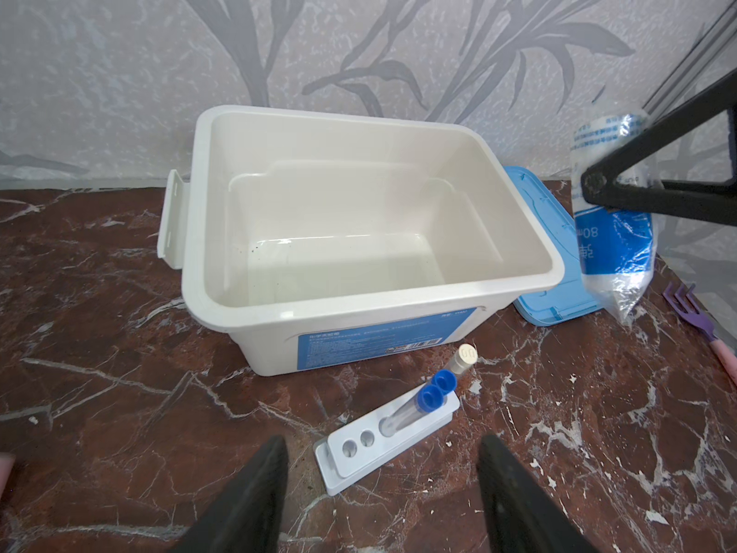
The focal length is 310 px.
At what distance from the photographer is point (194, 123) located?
456 millimetres

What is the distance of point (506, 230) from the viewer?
349 millimetres

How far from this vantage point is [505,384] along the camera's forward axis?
15.92 inches

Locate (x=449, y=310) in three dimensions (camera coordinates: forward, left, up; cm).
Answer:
(30.3, -8.0, -3.2)

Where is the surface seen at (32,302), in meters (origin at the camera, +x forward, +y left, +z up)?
(0.351, 0.359, -0.026)

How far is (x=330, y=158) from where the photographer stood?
0.383m

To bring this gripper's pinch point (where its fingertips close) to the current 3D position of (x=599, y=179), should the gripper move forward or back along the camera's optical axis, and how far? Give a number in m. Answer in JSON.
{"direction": "forward", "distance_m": 0.055}

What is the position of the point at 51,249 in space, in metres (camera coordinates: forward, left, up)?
(0.387, 0.376, 0.031)

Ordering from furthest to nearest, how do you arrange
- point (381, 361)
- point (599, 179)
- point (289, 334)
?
point (381, 361) > point (289, 334) > point (599, 179)

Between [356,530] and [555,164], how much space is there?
31.73 inches

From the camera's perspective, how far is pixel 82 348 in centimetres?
33.6

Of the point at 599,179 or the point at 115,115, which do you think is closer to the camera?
the point at 599,179

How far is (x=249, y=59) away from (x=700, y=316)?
85.2 cm

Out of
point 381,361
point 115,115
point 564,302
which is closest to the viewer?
point 381,361

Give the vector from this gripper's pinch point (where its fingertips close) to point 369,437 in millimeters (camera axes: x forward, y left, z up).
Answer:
(204, 2, -94)

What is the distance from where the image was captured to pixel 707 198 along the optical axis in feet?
0.403

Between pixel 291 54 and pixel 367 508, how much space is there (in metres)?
0.516

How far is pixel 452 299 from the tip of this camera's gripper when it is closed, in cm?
16.9

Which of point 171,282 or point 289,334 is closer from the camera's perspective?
point 289,334

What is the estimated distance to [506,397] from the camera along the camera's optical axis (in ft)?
1.296

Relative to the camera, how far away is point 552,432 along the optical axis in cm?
38.1

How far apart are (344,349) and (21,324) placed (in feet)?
1.096

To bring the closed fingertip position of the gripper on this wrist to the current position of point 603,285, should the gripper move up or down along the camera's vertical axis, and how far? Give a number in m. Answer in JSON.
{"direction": "up", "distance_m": 0.046}

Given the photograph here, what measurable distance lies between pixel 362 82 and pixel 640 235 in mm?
440

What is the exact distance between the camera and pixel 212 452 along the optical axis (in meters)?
0.307

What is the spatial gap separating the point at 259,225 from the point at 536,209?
53.6 centimetres
